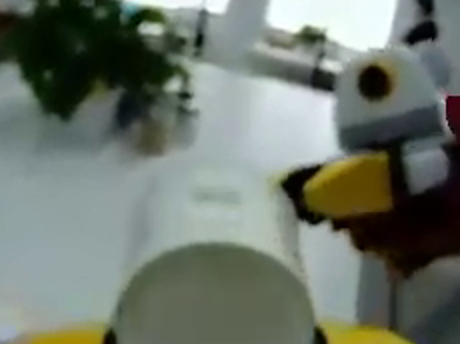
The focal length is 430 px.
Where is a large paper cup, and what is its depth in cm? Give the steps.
Pixel: (215, 319)
Edge pixels: (131, 273), (306, 293)
Size in the image = √((306 - 131)² + (293 - 273)²) = 176 px
True size ≈ 4.4 cm
Distance = focal length × true size / size in the image = 430 × 4.4 / 176 = 10.8 cm
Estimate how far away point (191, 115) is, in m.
0.899
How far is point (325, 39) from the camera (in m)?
4.323
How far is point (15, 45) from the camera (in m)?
0.774
